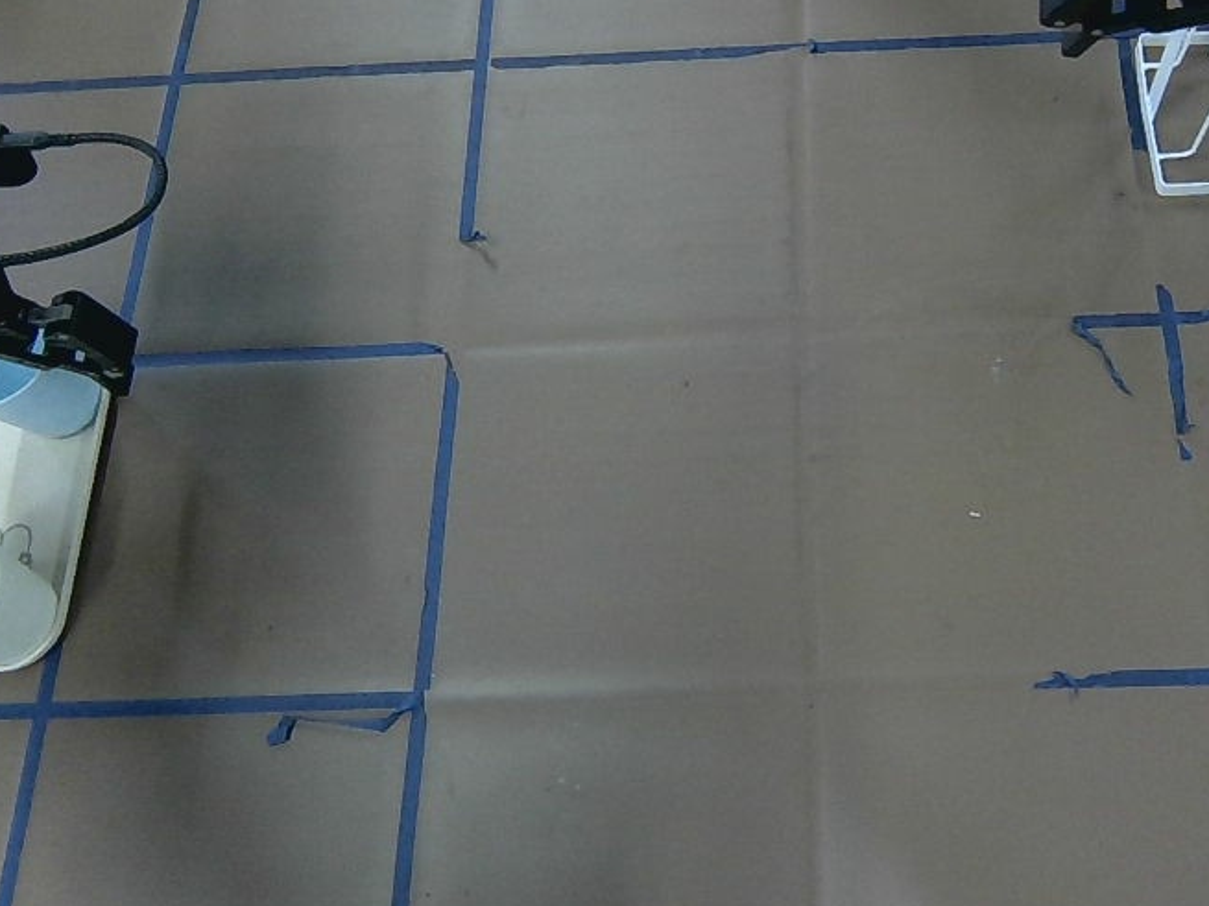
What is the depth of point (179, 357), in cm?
90.5
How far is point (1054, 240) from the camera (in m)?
0.903
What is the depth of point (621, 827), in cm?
76.2
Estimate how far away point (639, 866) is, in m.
0.748
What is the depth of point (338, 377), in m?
0.894
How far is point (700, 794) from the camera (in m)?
0.765
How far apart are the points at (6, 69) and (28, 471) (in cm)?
35.8
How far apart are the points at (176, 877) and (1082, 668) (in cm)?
55.3
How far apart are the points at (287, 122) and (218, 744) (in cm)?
45.9
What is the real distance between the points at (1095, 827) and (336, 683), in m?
0.466
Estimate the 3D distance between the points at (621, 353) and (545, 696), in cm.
23.2
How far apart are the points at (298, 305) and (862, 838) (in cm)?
52.9
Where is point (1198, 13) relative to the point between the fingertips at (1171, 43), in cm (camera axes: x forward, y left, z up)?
-8.6, 1.6, -0.9
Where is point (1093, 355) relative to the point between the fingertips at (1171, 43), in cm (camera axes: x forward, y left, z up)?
29.4, -3.8, -13.9
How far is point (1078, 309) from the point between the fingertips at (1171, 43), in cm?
32.9
